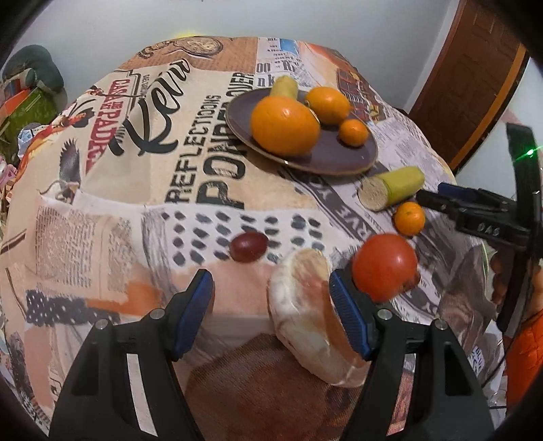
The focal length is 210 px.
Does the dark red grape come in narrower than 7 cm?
yes
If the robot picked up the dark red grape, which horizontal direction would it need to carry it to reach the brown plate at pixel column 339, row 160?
right
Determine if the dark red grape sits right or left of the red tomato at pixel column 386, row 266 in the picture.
left
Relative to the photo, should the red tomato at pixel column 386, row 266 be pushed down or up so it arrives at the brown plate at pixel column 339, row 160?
up
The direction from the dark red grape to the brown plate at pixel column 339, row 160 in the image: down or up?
up
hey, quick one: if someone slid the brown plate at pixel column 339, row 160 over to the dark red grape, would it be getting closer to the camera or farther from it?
closer
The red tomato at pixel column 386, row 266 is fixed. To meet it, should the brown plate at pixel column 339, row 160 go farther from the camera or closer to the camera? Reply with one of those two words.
closer
